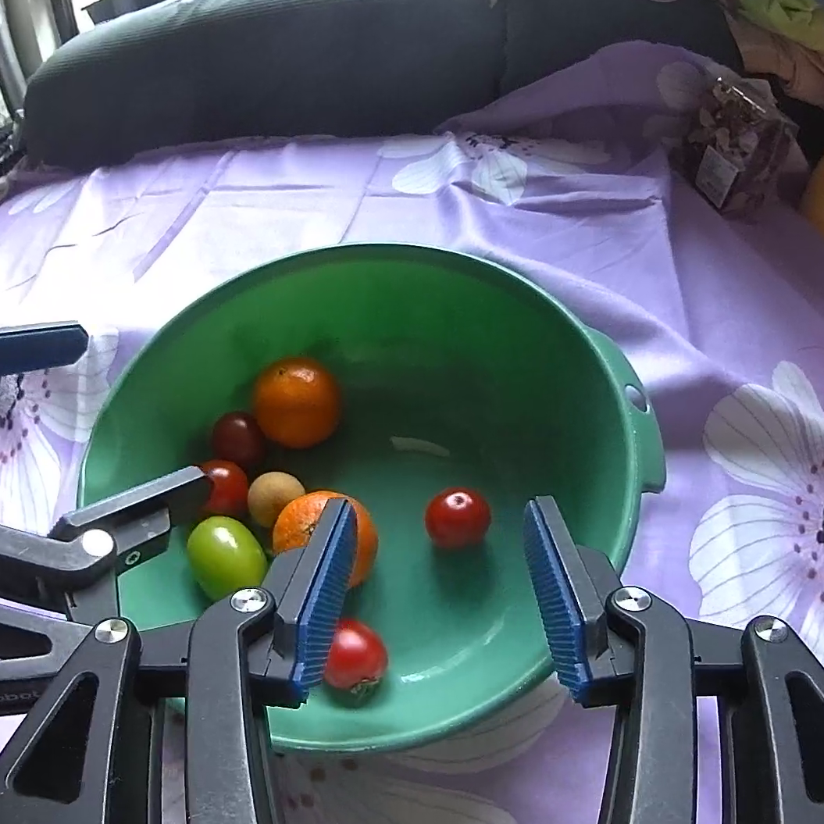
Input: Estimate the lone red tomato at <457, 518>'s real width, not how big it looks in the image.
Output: 0.027 metres.
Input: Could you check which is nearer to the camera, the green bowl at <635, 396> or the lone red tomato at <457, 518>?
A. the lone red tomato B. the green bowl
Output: B
